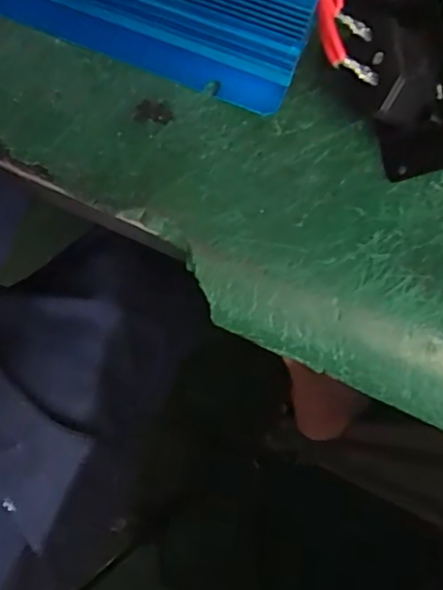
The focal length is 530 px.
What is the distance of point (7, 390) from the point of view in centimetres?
31.3

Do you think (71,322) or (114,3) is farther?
(71,322)

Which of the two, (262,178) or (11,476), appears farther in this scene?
(11,476)

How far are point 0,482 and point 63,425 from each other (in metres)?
0.045

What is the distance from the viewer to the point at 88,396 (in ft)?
1.139

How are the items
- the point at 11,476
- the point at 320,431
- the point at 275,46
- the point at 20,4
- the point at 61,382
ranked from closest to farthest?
1. the point at 275,46
2. the point at 20,4
3. the point at 11,476
4. the point at 61,382
5. the point at 320,431

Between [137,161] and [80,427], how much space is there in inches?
7.34

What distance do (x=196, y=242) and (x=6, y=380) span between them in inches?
6.93

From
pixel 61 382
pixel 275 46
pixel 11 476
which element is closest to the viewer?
pixel 275 46

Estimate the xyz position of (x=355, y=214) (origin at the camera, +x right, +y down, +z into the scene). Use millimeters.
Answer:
(51, -32, 211)

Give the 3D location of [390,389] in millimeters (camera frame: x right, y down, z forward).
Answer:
(60, 33, 207)

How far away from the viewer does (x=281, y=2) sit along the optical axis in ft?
0.558

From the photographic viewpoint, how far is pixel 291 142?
218 millimetres

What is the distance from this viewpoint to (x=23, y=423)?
310mm

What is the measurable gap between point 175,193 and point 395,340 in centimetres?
9.9

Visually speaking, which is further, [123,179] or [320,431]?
[320,431]

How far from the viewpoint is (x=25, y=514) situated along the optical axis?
306mm

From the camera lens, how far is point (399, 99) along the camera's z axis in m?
0.187

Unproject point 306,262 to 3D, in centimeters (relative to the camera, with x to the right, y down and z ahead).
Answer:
(3.2, -1.3, 20.8)

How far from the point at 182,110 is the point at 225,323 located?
0.090 meters

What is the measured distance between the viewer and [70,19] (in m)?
0.227

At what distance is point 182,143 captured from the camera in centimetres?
21.4

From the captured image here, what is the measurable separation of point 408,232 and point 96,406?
0.746ft
